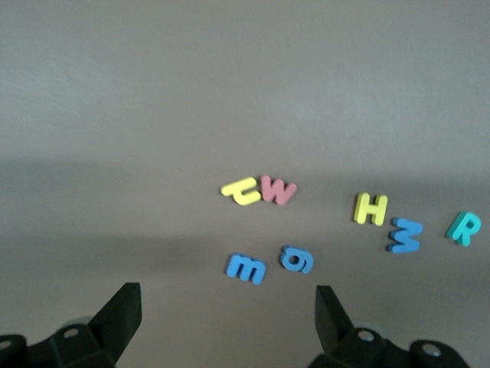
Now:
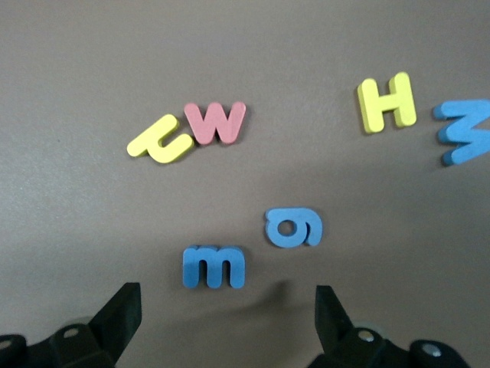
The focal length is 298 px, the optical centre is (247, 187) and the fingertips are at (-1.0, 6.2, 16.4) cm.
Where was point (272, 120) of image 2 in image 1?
[307, 199]
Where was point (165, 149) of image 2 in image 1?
[243, 197]
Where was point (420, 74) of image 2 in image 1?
[394, 198]
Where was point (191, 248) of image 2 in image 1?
[238, 255]
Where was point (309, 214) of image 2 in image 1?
[308, 256]
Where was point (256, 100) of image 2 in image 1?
[302, 185]
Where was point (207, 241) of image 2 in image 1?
[248, 254]
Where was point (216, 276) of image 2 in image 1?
[246, 274]
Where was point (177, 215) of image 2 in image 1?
[235, 235]
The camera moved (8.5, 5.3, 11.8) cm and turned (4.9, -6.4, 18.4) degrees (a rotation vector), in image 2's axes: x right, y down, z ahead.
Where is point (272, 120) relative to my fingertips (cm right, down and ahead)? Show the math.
Match in image 1: (307, 199)
Lens distortion: small
With the camera's turn undone = (307, 199) rotated by (-4.9, 6.4, -18.4) degrees = (347, 199)
Parallax in y = 199 - 120 = 79 px
Pixels from centre = 199 - 187 = 12 px
Depth = (focal length · move down - pixels from centre · move ahead) / parallax = (298 · 5.3 - 12 · 11.8) / 79 = (1579.4 - 141.6) / 79 = 1437.8 / 79 = 18.2 cm
Right of the camera = (x - centre x) · depth / focal length = (272 - 247) · 18.2 / 298 = 1.5 cm
Down from the camera = (y - centre y) · depth / focal length = (120 - 187) · 18.2 / 298 = -4.1 cm
From the fingertips = (right, down, depth) - fingertips = (1.5, -4.1, 18.2) - (-1.0, 6.2, 16.4) = (2.5, -10.3, 1.8) cm
Between the fingers? no
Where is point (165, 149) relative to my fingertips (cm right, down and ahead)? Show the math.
Match in image 1: (243, 197)
Lens distortion: small
With the camera's turn undone = (243, 197) rotated by (-4.9, 6.4, -18.4) degrees = (283, 218)
Parallax in x = 283 - 165 = 118 px
Pixels from centre = 283 - 247 = 36 px
Depth = (focal length · move right - pixels from centre · move ahead) / parallax = (298 · 8.5 - 36 · 11.8) / 118 = (2533 - 424.8) / 118 = 2108.2 / 118 = 17.9 cm
Right of the camera = (x - centre x) · depth / focal length = (165 - 247) · 17.9 / 298 = -4.9 cm
Down from the camera = (y - centre y) · depth / focal length = (149 - 187) · 17.9 / 298 = -2.3 cm
From the fingertips = (right, down, depth) - fingertips = (-4.9, -2.3, 17.9) - (-1.0, 6.2, 16.4) = (-3.9, -8.5, 1.5) cm
Between the fingers? no
